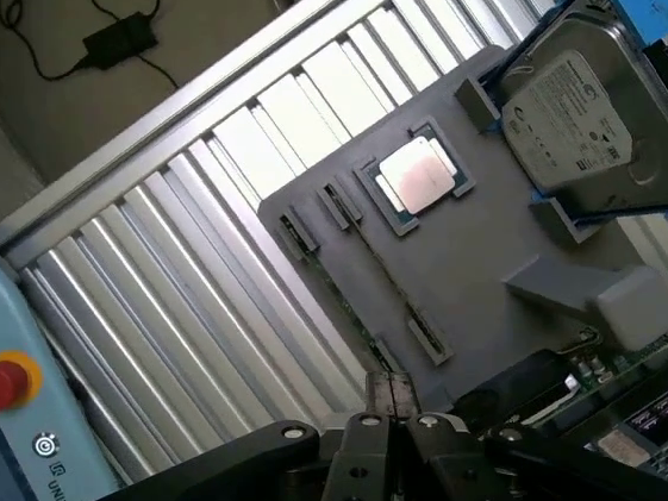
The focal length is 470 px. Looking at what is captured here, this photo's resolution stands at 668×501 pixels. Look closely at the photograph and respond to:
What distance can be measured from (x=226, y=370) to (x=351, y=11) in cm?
27.4

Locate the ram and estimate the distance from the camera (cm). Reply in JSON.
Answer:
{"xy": [345, 308], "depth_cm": 33.4}

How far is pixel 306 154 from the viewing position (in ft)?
1.105

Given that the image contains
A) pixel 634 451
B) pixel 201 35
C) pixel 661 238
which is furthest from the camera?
pixel 201 35

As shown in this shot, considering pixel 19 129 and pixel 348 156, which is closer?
pixel 348 156

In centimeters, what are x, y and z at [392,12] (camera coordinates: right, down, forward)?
(4.2, -17.1, 33.3)

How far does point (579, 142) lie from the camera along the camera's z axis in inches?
9.47

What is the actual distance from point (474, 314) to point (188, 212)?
0.714ft

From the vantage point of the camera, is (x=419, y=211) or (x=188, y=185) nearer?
(x=419, y=211)

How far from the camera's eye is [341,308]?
1.101ft

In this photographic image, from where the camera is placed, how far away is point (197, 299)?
13.61 inches

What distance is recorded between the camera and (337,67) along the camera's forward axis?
1.097 feet

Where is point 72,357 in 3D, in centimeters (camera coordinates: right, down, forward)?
(-19.4, 7.9, 35.1)

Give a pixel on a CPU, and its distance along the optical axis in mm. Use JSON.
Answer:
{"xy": [417, 179], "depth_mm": 313}

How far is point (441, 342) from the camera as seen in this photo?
312mm

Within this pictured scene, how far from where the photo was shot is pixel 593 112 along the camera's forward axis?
8.52 inches

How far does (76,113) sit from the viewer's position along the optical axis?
117.7cm

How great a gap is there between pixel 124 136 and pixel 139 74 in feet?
3.133

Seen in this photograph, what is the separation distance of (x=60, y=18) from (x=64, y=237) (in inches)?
43.70
